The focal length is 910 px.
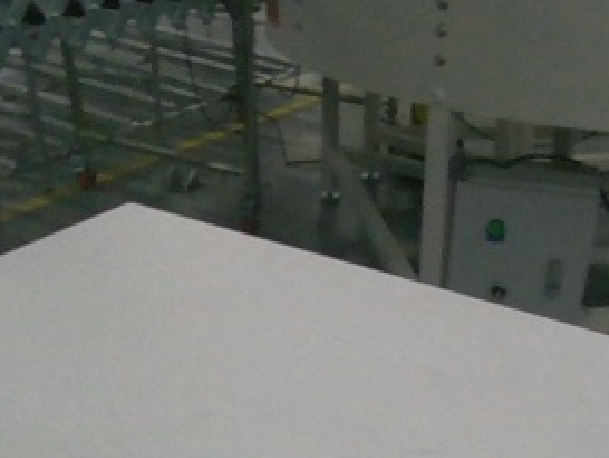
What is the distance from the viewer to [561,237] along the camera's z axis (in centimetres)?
168.6

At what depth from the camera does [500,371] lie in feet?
1.758

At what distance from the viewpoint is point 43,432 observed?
0.502m

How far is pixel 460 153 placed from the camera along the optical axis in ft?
5.850

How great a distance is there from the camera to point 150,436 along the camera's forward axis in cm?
49.2

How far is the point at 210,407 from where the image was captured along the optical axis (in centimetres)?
51.5

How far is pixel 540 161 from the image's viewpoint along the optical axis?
1.774m

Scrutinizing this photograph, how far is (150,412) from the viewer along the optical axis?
51.4cm
